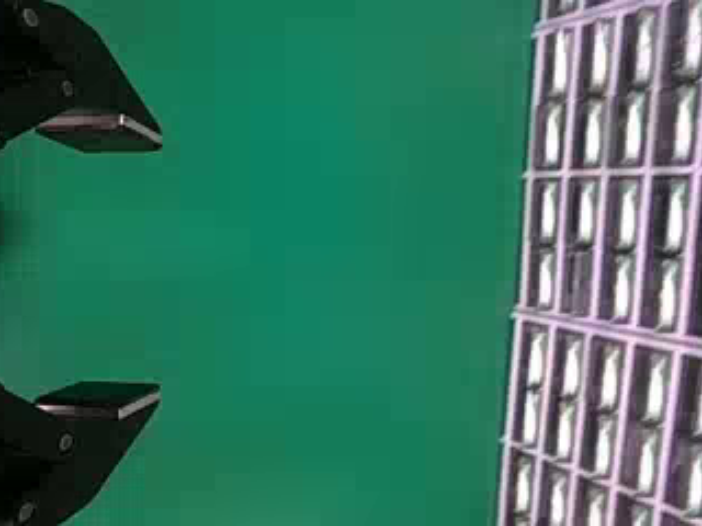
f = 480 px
Input: At what distance from the camera does pixel (352, 38) appear? Use a full sentence.
Output: The picture puts pixel (352, 38) at a depth of 41 cm.
Input: What's the distance from my viewpoint to pixel (606, 485)? Use a full sentence.
Output: The range from the camera to pixel (606, 485) is 49 cm.
Input: Work out how far pixel (323, 349) is from the camera's viewpoint. Use a full sentence.
Output: From the lens, pixel (323, 349) is about 44 cm away.
